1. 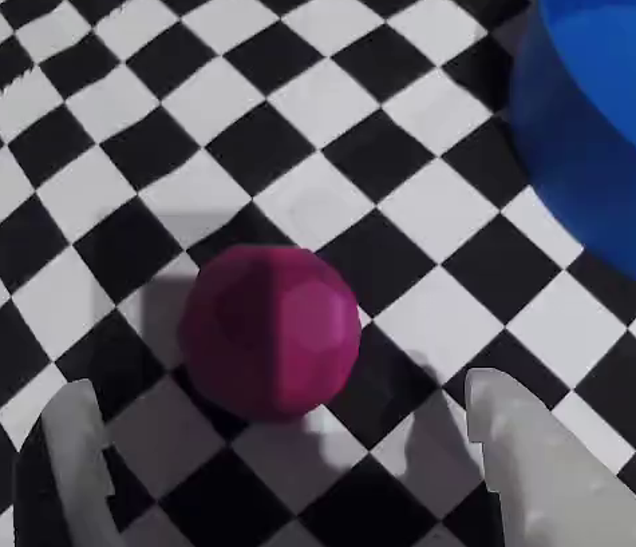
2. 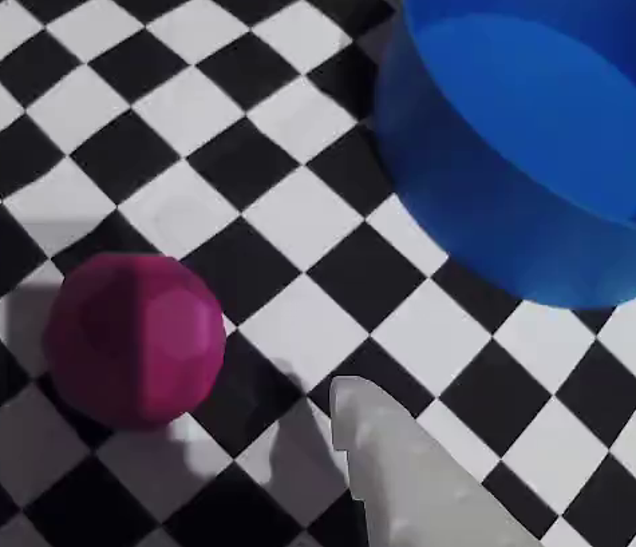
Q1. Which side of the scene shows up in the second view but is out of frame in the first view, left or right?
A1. right

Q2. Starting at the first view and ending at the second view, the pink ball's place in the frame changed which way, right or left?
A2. left

